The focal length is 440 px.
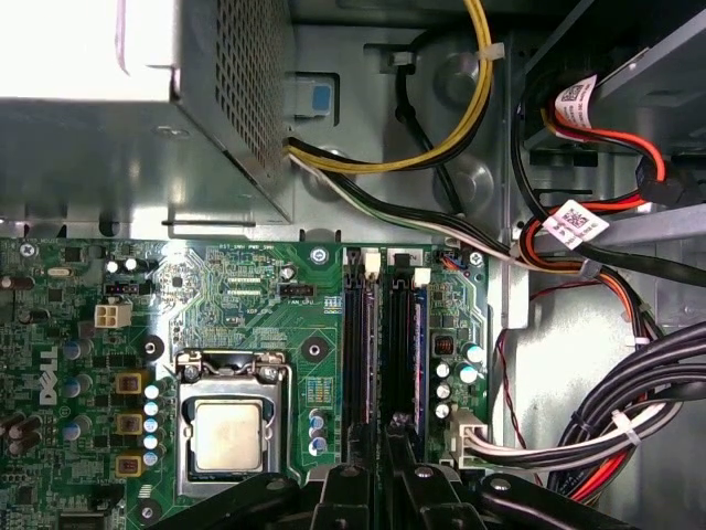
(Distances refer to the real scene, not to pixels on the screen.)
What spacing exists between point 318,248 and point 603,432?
5.28 inches

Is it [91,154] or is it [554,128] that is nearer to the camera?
[91,154]

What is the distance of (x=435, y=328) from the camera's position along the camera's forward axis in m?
0.202

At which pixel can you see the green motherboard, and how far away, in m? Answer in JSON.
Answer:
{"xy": [243, 293], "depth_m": 0.202}

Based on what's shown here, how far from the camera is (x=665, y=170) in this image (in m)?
0.132

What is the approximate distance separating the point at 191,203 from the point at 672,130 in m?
0.194

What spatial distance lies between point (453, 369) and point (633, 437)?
2.83 inches

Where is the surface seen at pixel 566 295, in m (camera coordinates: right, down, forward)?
(0.110, 0.012, 0.222)

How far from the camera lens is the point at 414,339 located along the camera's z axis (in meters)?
0.188

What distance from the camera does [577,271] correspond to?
18.0cm

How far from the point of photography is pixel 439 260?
201 mm

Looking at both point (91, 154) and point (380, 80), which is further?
point (380, 80)

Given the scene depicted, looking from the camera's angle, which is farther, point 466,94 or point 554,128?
point 466,94

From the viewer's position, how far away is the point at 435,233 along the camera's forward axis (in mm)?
206

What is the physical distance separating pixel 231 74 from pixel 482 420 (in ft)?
0.574

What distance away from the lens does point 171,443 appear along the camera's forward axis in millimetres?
198

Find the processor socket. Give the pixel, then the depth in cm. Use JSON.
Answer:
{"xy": [225, 432], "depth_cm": 19.5}

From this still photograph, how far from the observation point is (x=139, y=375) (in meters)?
0.192

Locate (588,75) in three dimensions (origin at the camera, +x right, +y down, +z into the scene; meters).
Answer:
(0.079, -0.065, 0.145)
